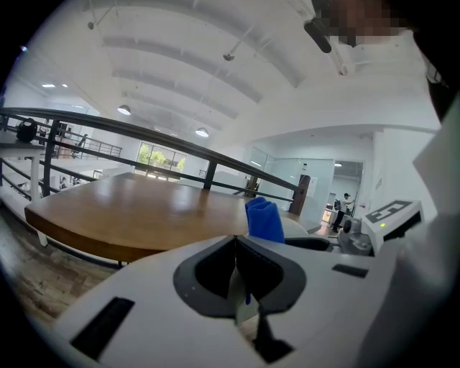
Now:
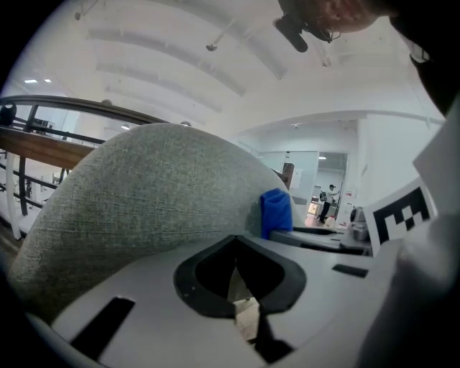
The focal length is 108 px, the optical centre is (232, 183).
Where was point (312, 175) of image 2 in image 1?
[327, 183]
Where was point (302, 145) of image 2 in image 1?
[318, 153]
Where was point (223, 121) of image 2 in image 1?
[239, 128]
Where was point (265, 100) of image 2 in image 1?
[282, 108]
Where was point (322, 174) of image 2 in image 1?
[337, 181]
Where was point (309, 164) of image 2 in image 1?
[325, 172]
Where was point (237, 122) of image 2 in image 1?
[253, 130]
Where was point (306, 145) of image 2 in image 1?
[322, 153]
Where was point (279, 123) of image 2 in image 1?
[296, 133]
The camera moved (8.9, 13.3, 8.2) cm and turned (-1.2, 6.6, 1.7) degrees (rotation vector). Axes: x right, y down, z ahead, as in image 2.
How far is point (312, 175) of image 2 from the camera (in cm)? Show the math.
Match in image 1: (327, 183)
Lens distortion: too large to triangulate
Estimated depth ≈ 294.5 cm
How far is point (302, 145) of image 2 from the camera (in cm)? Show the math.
Match in image 1: (318, 153)
Lens distortion: too large to triangulate
Estimated depth ≈ 327.1 cm
